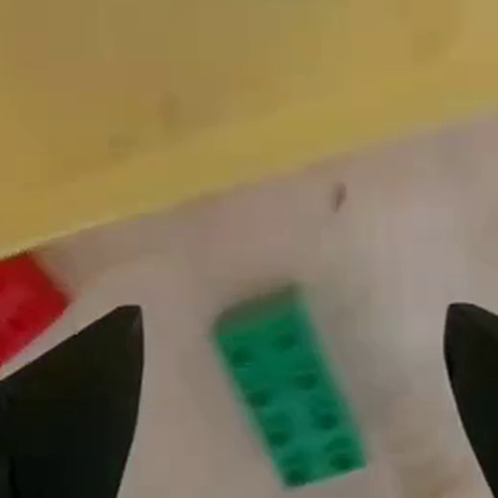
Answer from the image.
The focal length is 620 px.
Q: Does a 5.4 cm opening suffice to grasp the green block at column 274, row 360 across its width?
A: Yes
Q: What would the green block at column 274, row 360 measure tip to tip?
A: ~7.0 cm
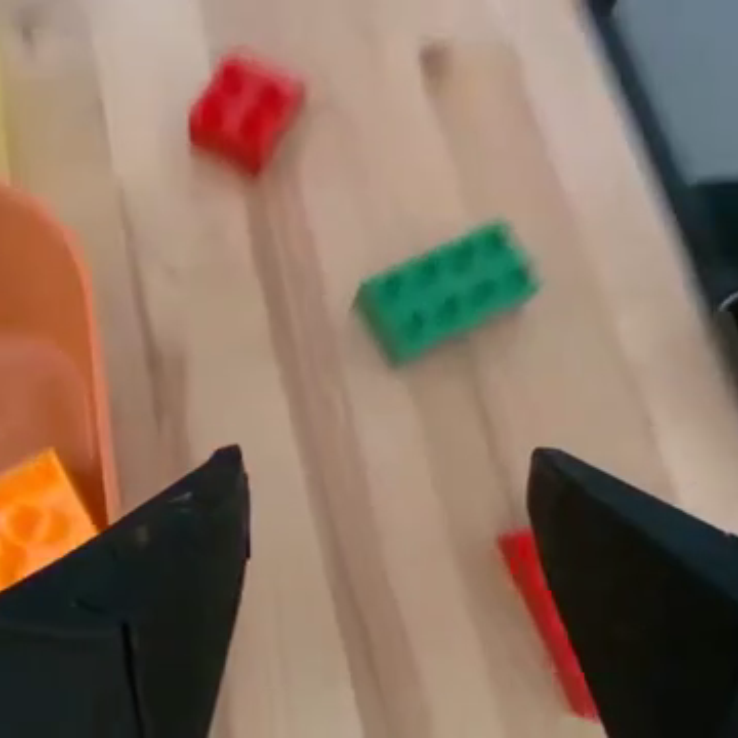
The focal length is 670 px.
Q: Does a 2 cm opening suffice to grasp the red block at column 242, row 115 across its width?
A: No
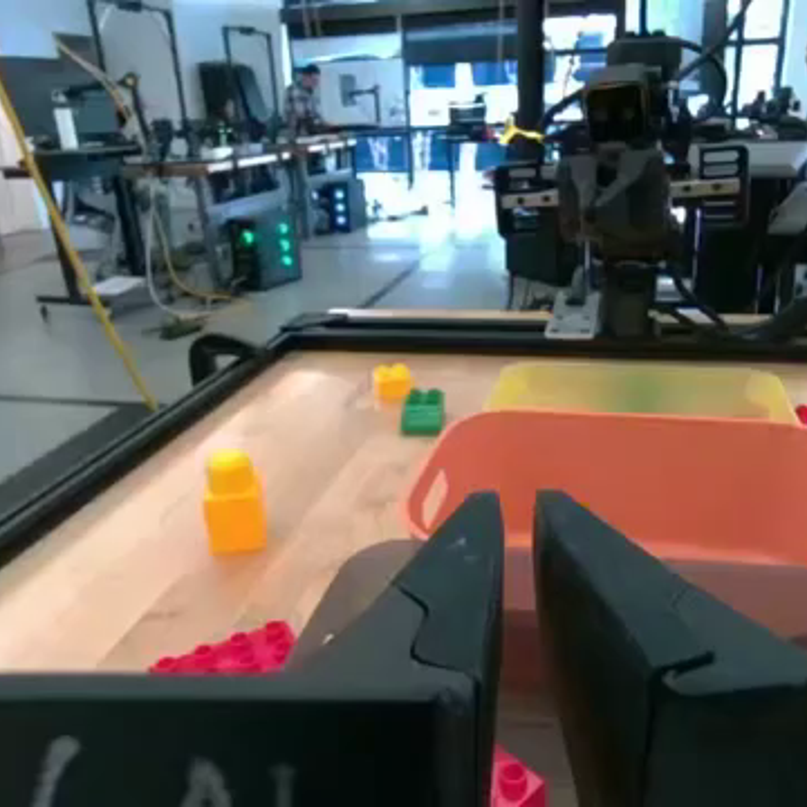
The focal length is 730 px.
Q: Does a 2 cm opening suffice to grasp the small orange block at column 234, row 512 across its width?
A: No
